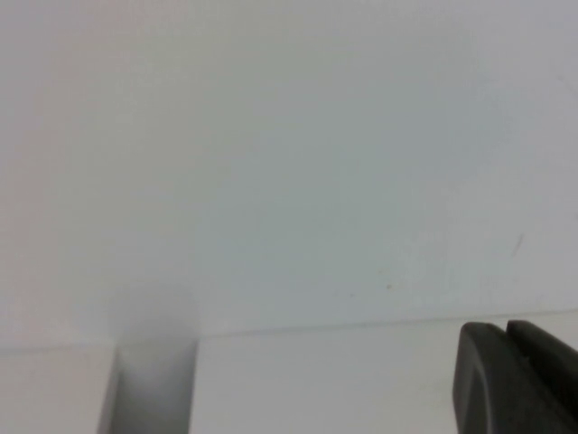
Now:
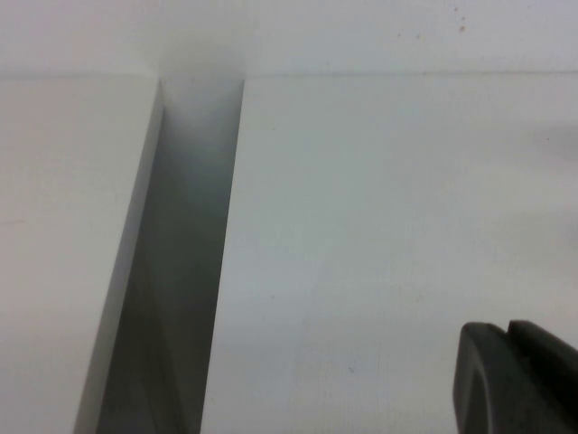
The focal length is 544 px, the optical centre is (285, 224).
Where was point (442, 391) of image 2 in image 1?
out of view
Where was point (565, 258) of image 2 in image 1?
out of view
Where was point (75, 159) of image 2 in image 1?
out of view
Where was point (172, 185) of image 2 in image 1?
out of view
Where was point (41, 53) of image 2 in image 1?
[4, 332]
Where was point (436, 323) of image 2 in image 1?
out of view
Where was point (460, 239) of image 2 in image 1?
out of view
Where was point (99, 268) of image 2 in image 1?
out of view
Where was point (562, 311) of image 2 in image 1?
out of view
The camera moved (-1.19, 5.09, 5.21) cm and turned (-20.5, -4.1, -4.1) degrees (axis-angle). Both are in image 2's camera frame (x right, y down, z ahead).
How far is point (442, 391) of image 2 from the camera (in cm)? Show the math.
Same point in image 1: out of view, so can't triangulate
Estimated depth ≈ 28.5 cm
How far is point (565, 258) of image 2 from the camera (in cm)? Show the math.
Same point in image 1: out of view, so can't triangulate
Estimated depth ≈ 36.1 cm
